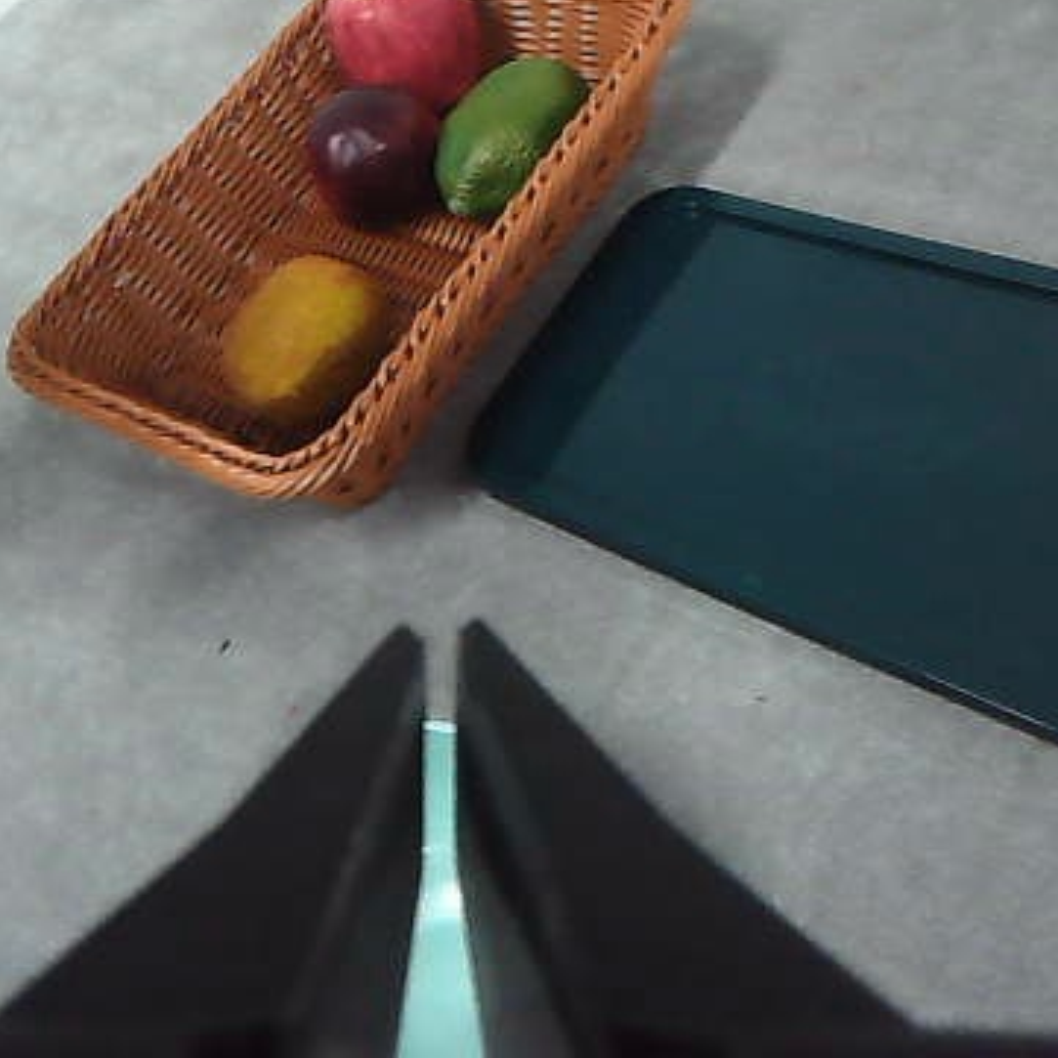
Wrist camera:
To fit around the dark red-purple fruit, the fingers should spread 5.1 cm.
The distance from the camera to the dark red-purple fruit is 54.8 cm.
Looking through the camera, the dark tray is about 43.3 cm away.
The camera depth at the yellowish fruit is 50.4 cm.
